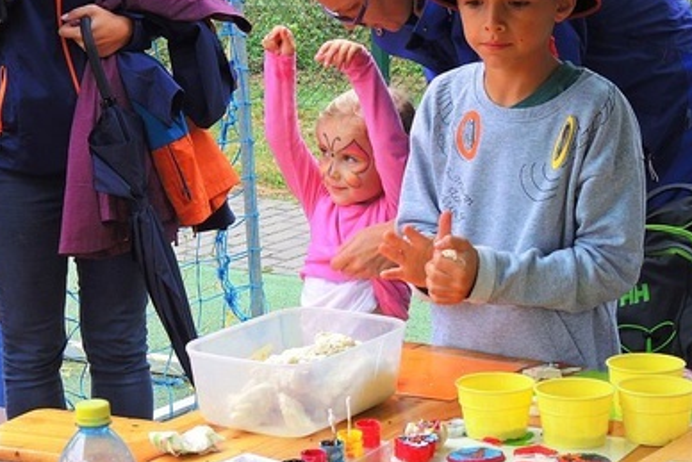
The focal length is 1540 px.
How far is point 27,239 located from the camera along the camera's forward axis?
3413 mm

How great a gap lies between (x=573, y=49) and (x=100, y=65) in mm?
1061

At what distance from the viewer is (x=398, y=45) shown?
3.23m

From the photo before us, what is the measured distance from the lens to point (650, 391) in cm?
233

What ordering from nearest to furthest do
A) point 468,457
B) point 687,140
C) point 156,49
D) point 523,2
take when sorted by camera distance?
point 468,457
point 523,2
point 687,140
point 156,49

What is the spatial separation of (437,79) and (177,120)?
901 millimetres

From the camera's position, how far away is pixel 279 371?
2366 mm

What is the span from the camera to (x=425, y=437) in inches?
87.8

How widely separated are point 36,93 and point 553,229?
4.24ft

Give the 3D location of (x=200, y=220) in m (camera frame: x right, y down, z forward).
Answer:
(-0.34, -0.02, 3.58)

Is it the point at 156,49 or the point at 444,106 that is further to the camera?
the point at 156,49

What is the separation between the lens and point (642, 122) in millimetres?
3162

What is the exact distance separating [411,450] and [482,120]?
745 millimetres

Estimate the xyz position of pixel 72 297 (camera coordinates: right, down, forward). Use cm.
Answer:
(-108, 26, 606)

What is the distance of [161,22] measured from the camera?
348 cm

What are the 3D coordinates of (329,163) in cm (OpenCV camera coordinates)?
(-4, -16, 371)

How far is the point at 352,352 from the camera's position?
242 centimetres

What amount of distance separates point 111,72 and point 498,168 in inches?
43.7

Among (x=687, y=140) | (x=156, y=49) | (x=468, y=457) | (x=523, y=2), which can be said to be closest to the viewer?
(x=468, y=457)

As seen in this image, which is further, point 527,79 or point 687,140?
point 687,140

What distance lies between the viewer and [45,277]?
11.3 ft

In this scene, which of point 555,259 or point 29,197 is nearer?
point 555,259

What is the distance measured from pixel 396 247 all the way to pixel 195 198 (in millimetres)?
1116
